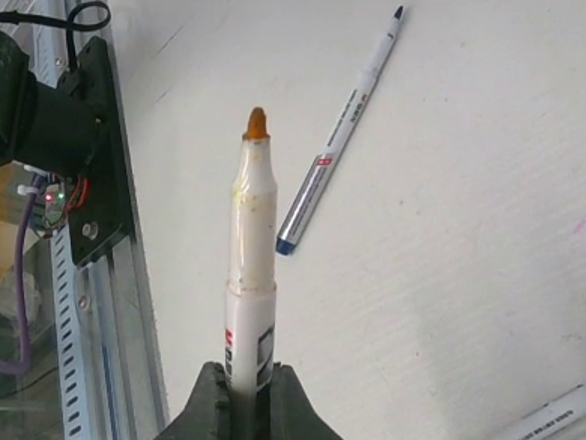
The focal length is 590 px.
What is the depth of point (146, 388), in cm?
38.3
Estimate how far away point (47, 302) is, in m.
0.499
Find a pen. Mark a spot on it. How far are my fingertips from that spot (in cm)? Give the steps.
Where the fingertips would meet: at (253, 376), depth ≈ 14.9 cm
Pen: at (314, 182), depth ≈ 30.0 cm
Forward = object depth - fingertip depth = 30.0 - 14.9 = 15.1 cm
Right of the fingertips ≈ 3.0 cm
Down from the fingertips ≈ -8.2 cm
Distance = √(forward² + right² + down²) = √(15.1² + 3.0² + (-8.2)²) = 17.4 cm
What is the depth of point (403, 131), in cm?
27.7
